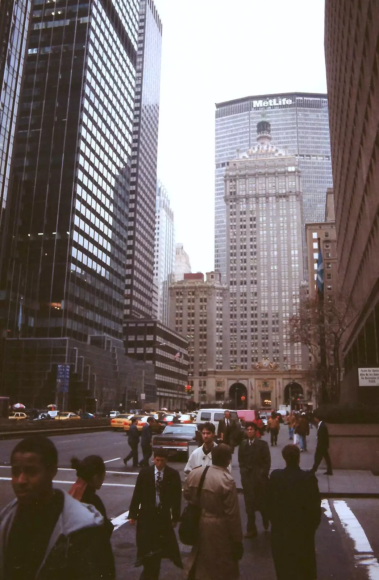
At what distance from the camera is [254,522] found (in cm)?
825

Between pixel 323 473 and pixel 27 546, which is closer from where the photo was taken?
pixel 27 546

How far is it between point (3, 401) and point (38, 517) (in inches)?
1838

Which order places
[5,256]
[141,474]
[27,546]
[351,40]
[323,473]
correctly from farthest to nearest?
[5,256] → [351,40] → [323,473] → [141,474] → [27,546]

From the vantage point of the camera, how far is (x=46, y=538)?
2.44m

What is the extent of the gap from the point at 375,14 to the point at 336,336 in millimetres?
18770

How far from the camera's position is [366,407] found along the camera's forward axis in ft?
55.8

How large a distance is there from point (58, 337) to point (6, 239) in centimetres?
1731

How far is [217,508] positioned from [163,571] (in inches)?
99.4

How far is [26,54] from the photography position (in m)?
73.7

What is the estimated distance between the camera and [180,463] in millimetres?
19844

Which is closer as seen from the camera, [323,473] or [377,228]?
[323,473]

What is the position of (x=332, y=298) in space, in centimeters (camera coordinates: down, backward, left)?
(81, -4300, -1297)

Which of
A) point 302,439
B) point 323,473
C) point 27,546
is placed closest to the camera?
point 27,546

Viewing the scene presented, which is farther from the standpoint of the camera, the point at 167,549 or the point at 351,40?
the point at 351,40

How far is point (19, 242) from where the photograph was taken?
79.4m

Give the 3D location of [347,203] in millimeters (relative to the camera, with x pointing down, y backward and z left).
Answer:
(-7871, -43062, -14406)

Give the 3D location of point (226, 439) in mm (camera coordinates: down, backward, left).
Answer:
(5019, -15914, -1238)

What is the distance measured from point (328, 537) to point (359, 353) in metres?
34.8

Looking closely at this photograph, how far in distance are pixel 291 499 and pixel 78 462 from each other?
2.32 m

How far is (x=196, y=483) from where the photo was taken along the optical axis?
16.6ft

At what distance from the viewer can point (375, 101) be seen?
89.6ft

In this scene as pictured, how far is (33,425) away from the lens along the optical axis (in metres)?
36.7
